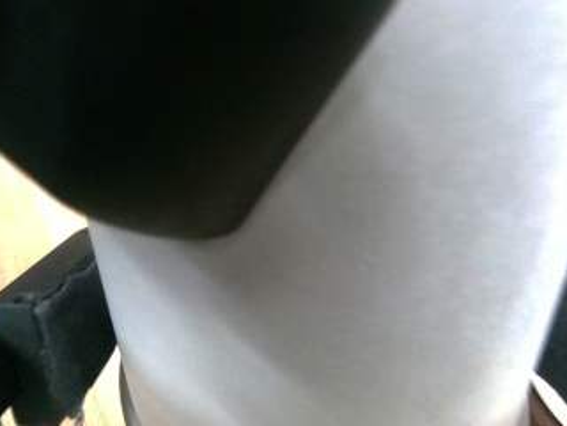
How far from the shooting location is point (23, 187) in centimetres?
20.9

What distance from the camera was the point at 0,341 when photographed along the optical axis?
0.188 feet

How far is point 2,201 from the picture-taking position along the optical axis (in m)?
0.199

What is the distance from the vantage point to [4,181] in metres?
0.207

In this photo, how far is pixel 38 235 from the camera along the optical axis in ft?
0.638

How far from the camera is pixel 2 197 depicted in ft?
0.657

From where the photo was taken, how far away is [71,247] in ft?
0.237
